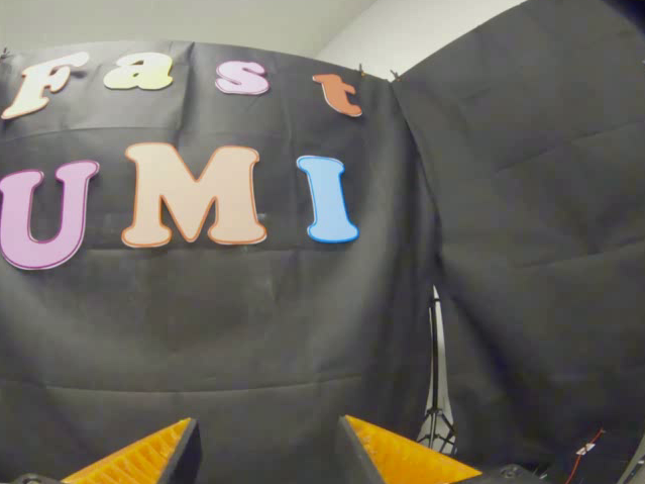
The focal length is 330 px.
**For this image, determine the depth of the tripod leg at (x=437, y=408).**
around 1012 mm

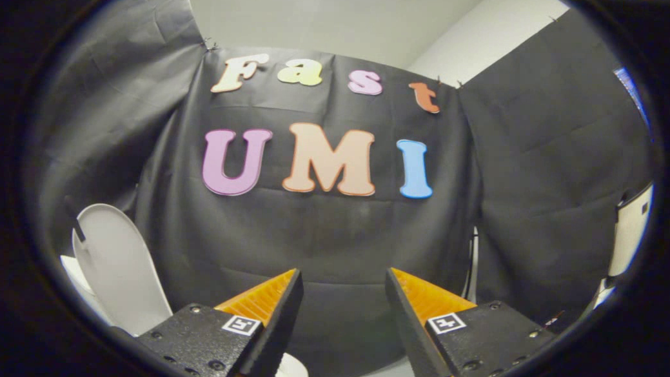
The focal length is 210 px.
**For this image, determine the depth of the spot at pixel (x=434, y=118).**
around 952 mm

